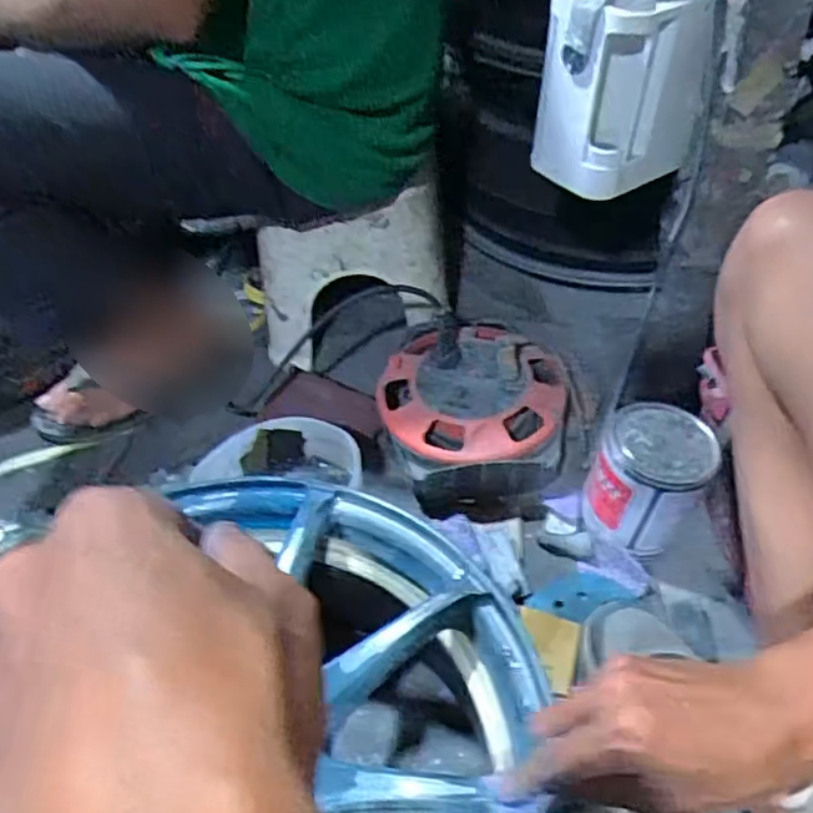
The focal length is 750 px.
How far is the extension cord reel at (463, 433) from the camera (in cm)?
82.2
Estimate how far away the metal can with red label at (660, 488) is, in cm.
73.1
